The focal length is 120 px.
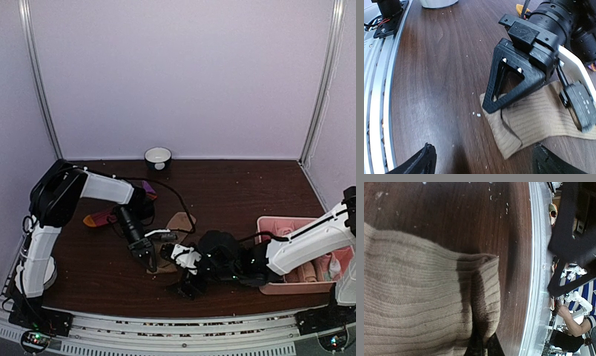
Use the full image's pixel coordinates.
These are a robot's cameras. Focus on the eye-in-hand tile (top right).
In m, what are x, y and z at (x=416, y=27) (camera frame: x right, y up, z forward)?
(-0.153, 0.137, 0.235)

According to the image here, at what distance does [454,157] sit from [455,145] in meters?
0.016

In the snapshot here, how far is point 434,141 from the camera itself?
0.135m

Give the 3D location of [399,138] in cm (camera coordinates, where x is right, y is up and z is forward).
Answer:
(-10.9, -7.0, 12.8)

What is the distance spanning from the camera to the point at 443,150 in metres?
0.132

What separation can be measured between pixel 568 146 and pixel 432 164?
0.191 metres

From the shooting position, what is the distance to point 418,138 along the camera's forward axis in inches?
5.25

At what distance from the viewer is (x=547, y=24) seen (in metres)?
0.110

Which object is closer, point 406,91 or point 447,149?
point 447,149

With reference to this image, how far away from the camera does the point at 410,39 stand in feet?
0.701

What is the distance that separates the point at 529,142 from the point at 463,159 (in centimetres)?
8.9

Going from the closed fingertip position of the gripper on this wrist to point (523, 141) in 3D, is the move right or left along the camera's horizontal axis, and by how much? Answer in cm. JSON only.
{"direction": "right", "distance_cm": 5.4}

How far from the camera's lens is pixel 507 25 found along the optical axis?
112 millimetres

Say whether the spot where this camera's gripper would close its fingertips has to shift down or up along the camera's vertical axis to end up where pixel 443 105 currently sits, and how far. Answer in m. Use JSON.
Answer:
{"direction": "up", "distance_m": 0.029}

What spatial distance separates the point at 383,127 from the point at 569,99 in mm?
233

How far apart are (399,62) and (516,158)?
0.789 ft

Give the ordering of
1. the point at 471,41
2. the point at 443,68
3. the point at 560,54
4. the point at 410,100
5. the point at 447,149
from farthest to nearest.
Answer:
the point at 471,41, the point at 443,68, the point at 410,100, the point at 447,149, the point at 560,54

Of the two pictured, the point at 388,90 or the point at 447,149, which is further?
the point at 388,90

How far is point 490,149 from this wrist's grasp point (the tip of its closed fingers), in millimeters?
53

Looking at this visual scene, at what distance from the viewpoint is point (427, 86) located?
0.555 ft

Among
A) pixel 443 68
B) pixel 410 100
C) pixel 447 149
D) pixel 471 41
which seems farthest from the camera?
pixel 471 41

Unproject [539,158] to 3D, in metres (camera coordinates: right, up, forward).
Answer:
(0.044, -0.055, 0.076)

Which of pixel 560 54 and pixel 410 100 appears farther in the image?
pixel 410 100

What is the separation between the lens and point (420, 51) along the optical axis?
0.201 meters

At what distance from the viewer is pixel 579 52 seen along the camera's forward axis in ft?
0.473

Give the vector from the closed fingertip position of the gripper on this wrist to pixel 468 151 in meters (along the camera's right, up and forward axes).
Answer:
(-0.018, -0.025, 0.042)

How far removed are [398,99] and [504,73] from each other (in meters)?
0.158
